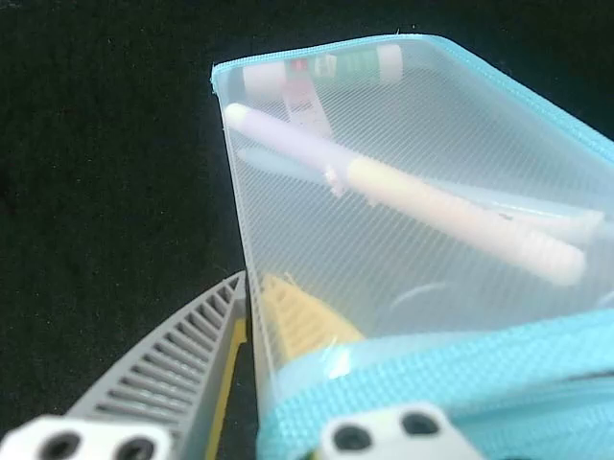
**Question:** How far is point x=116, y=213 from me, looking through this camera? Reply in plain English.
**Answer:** The distance between the lens and point x=116, y=213 is 223 mm.

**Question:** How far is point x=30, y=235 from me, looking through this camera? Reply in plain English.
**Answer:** The distance between the lens and point x=30, y=235 is 222 mm.

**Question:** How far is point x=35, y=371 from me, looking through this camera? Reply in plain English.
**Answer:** The distance between the lens and point x=35, y=371 is 226 mm.

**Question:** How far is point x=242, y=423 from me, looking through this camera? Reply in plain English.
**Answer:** The distance between the lens and point x=242, y=423 is 230 mm.

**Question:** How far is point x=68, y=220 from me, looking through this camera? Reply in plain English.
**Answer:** The distance between the lens and point x=68, y=220 is 222 mm.

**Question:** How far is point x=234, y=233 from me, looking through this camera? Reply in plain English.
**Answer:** The distance between the lens and point x=234, y=233 is 225 mm.

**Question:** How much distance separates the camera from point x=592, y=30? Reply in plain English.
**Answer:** The distance from the camera to point x=592, y=30 comes out to 224 mm.

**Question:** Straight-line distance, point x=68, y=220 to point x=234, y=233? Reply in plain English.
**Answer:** Between point x=68, y=220 and point x=234, y=233, the distance is 84 mm.

